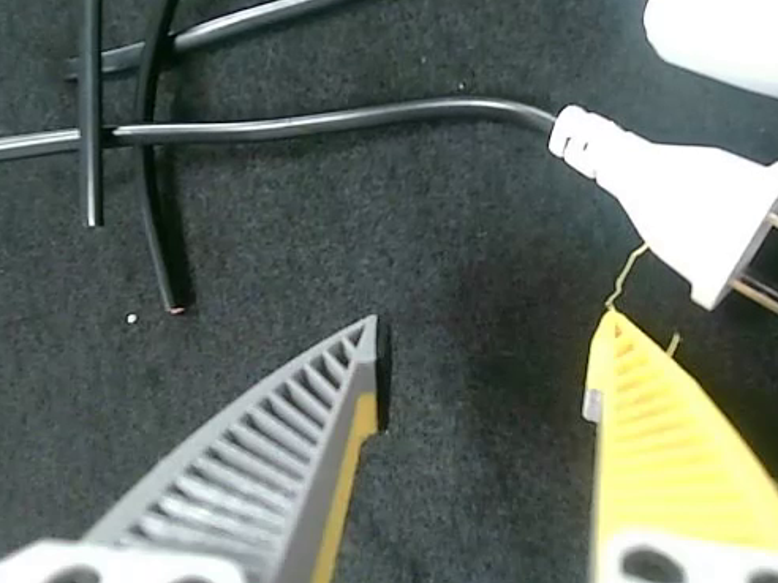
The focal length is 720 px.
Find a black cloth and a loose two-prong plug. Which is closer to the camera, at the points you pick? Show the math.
Black cloth: at (405, 237), depth ≈ 14.2 cm
Loose two-prong plug: at (690, 198), depth ≈ 11.1 cm
Depths: 11.1 < 14.2
Closer to the camera: loose two-prong plug
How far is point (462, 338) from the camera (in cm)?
13.7
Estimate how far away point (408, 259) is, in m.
0.141
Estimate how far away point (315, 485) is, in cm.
8.9
